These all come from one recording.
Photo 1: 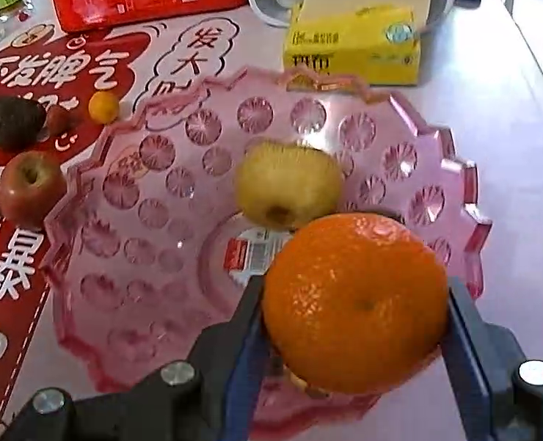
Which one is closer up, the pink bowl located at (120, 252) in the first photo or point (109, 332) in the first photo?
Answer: point (109, 332) in the first photo
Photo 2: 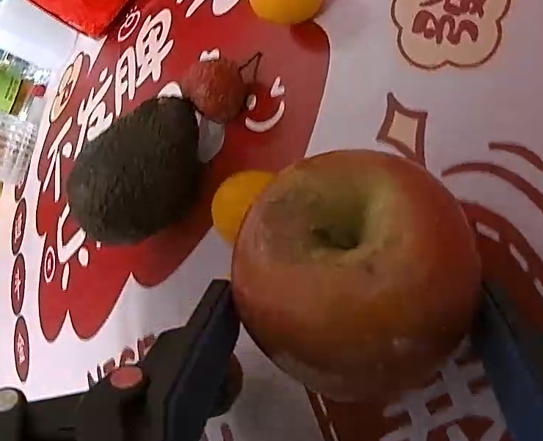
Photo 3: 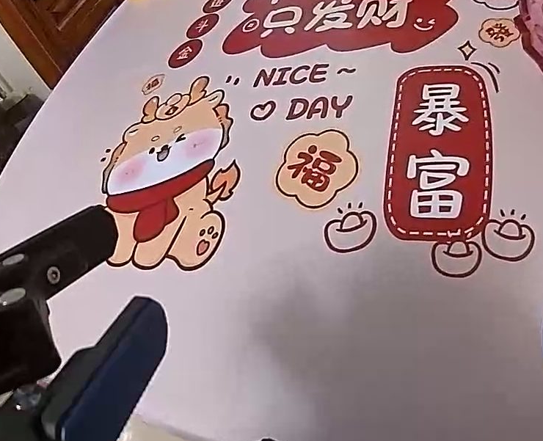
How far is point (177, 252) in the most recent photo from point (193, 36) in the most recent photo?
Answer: roughly 38.0 centimeters
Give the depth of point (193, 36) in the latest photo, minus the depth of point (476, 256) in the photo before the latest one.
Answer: 54.8 centimeters
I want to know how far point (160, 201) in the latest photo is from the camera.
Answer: roughly 47.9 centimeters
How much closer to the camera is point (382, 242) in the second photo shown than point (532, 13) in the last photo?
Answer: 25.2 centimeters
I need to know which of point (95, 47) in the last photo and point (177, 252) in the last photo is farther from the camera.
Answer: point (95, 47) in the last photo
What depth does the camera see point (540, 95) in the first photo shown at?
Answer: roughly 40.3 centimeters
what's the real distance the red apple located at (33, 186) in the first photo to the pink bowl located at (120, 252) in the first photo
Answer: roughly 10.4 centimeters
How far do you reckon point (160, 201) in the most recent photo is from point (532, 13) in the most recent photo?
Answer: roughly 43.2 centimeters
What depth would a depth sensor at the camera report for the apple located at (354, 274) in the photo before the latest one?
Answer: roughly 9.3 centimeters
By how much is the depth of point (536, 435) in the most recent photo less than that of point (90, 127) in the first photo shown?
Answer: 20.1 centimeters
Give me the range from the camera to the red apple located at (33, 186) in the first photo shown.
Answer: roughly 32.5 centimeters
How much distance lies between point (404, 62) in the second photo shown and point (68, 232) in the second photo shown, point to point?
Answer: roughly 28.4 centimeters
